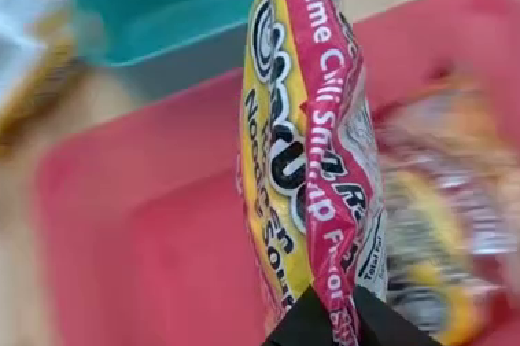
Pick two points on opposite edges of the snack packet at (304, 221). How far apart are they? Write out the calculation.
True size ~ 3.5 cm
Opposite edges: (249, 226), (383, 214)
Apparent size = sqrt((383 - 249)**2 + (226 - 214)**2) = 135 px
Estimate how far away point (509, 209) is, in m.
0.189
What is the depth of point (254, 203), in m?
0.118
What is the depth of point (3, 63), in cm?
27.5
